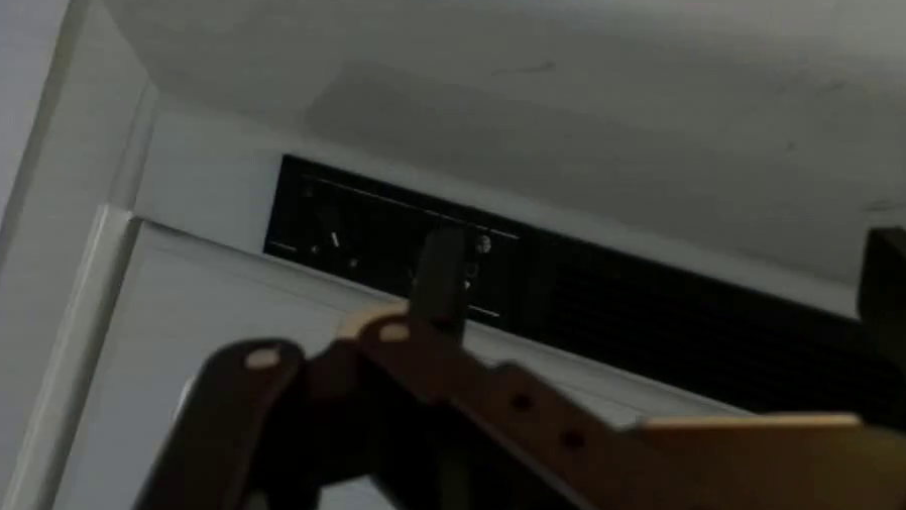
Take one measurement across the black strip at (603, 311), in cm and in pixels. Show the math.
True size: about 4.9 cm
Opposite edges: (590, 358), (621, 253)
Size in the image = sqrt((621 - 590)^2 + (358 - 253)^2) = 109 px
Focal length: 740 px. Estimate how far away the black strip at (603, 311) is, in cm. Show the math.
Distance from the camera = focal length * true size / size in the image = 740 * 4.9 / 109 = 33.3 cm
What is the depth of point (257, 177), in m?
0.365
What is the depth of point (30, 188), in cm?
40.2
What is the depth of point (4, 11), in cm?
41.3
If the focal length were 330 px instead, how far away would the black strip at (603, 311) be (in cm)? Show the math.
Distance from the camera = focal length * true size / size in the image = 330 * 4.9 / 109 = 14.8 cm
